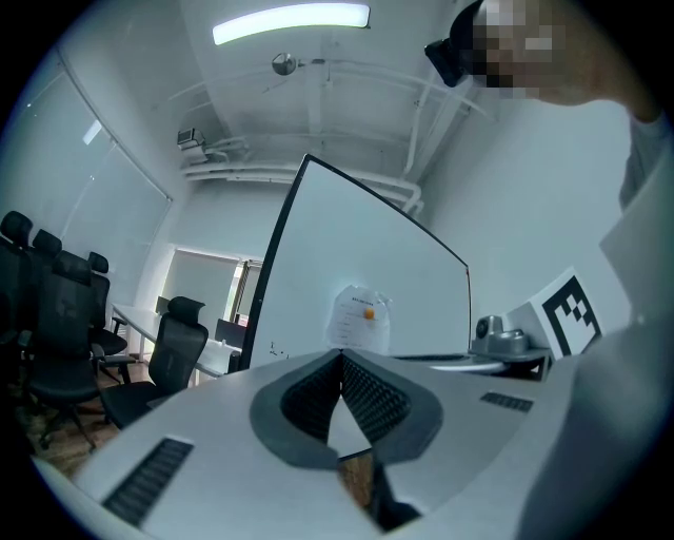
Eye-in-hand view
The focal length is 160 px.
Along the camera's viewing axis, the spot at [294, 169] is 164.9 centimetres out.
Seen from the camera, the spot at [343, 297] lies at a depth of 38.9 centimetres.
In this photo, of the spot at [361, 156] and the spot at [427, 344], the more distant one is the spot at [361, 156].
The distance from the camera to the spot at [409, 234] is 60.4 centimetres.
